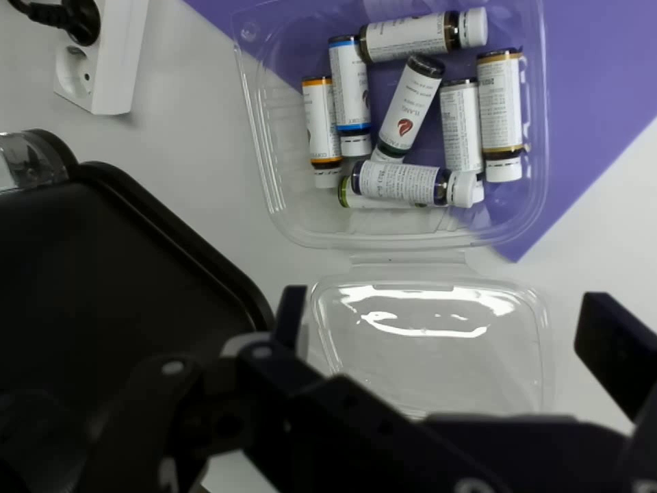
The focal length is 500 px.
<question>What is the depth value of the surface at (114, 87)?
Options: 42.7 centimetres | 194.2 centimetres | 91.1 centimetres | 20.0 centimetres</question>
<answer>42.7 centimetres</answer>
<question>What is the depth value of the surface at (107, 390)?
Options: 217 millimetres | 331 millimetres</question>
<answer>331 millimetres</answer>
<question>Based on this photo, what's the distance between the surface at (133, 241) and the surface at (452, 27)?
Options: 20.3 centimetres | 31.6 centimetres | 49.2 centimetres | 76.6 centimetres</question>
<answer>31.6 centimetres</answer>
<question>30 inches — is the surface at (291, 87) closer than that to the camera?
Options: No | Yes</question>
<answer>Yes</answer>
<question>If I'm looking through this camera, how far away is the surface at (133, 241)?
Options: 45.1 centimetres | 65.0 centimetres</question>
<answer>45.1 centimetres</answer>
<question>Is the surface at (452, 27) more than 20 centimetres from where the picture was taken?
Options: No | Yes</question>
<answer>Yes</answer>
